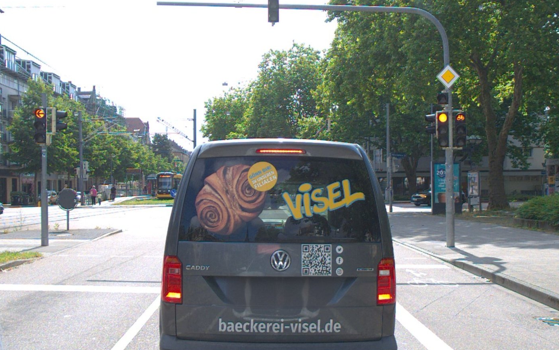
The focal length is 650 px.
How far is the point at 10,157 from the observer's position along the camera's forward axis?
72611 mm

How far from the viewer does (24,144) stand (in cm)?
7415

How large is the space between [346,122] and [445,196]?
40.2 m

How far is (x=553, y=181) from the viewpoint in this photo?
36.8 m

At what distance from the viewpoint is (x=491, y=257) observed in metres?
13.1

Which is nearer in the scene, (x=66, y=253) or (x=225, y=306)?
(x=225, y=306)

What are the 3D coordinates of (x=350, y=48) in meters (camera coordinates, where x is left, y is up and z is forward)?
(-3.62, 6.18, 33.26)

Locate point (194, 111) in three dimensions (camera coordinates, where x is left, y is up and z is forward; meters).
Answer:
(7.41, 5.29, 56.43)

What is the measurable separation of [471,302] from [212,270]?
5576 millimetres

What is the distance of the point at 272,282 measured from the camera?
166 inches

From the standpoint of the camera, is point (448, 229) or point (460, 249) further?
point (448, 229)

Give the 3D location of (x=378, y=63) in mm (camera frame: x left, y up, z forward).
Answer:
(-5335, 5735, 34928)

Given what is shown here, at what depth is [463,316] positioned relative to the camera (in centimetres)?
788

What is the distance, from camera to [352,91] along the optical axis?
1432 inches

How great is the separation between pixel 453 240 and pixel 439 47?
16547mm

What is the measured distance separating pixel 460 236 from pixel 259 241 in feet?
49.8

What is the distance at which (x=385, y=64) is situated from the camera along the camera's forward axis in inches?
1301

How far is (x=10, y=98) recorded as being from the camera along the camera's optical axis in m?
79.4

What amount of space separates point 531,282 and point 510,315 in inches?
76.0

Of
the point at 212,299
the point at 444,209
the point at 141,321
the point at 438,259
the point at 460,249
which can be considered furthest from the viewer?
the point at 444,209

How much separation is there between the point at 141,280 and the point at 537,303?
19.2 feet

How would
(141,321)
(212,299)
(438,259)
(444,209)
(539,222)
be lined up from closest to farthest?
1. (212,299)
2. (141,321)
3. (438,259)
4. (539,222)
5. (444,209)

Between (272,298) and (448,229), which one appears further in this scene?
(448,229)
